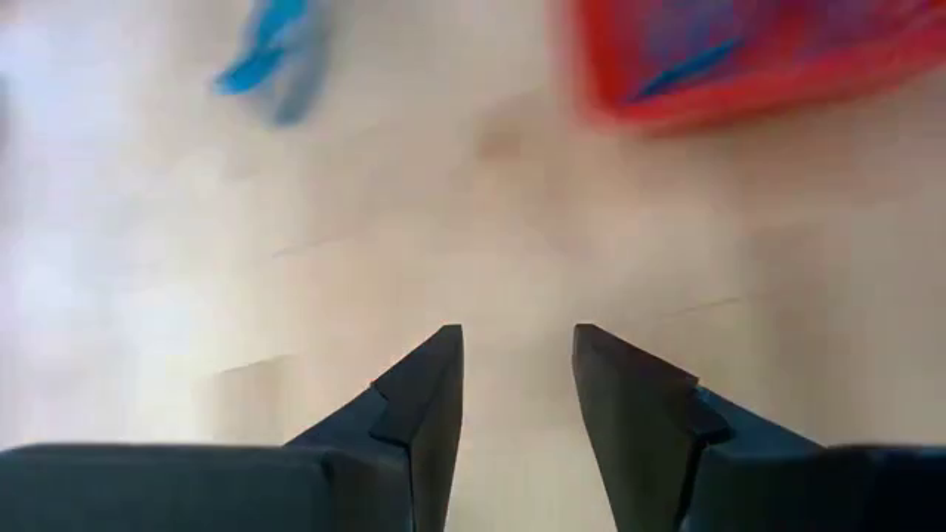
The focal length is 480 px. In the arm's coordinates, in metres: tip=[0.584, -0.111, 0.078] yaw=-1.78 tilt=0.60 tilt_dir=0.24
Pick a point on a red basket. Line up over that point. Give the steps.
Red basket: pixel (895, 30)
Spot straight below the gripper: (560, 355)
Gap right in the picture ≈ 0.113 m
Gap up in the picture ≈ 0.102 m
Picture right, in the arm's axes = (cos(yaw), sin(yaw)) = (cos(-1.78), sin(-1.78)) = (-0.208, -0.978)
Picture up, in the arm's axes = (-sin(yaw), cos(yaw)) = (0.978, -0.208)
Move = gap right × picture right + gap up × picture up = 0.113 × (-0.208, -0.978) + 0.102 × (0.978, -0.208) = (0.076, -0.132) m
Goal = tip + move = (0.584, -0.111) + (0.076, -0.132) = (0.660, -0.243) m
Distance to move = √(0.076² + (-0.132)²) = 0.152 m
Lined up before moving (within 0.02 m)? 0.152 ≥ 0.02, so no
